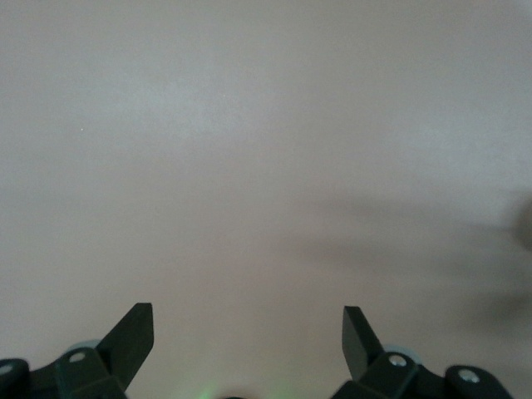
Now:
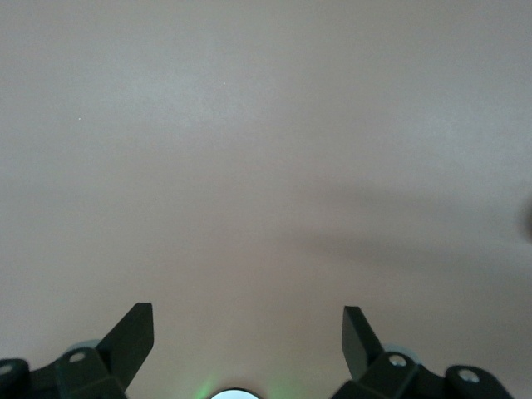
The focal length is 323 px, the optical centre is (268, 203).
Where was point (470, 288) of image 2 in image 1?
[467, 297]
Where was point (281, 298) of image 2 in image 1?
[279, 306]
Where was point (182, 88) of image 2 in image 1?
[183, 100]
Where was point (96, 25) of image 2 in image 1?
[99, 39]
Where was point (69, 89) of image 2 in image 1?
[72, 101]
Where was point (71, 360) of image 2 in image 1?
on the gripper
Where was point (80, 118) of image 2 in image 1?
[82, 129]
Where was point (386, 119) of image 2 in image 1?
[381, 130]
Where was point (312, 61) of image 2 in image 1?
[309, 74]
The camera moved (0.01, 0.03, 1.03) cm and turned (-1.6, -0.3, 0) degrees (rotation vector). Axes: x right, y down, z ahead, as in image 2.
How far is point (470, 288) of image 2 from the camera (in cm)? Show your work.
Match in image 1: (467, 297)
Lens distortion: small
Corrected for the turn = (467, 297) rotated by (1.6, 0.3, 0) degrees = (468, 288)
Disparity in x = 468 - 470 = -2 px, too small to triangulate
Depth by eye: about 64.6 cm
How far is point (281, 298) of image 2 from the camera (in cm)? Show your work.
Match in image 1: (279, 306)
Lens distortion: small
Corrected for the turn = (279, 306) rotated by (1.6, 0.3, 0) degrees = (281, 296)
Disparity in y = 296 - 298 = -2 px, too small to triangulate
Depth by eye: about 66.4 cm
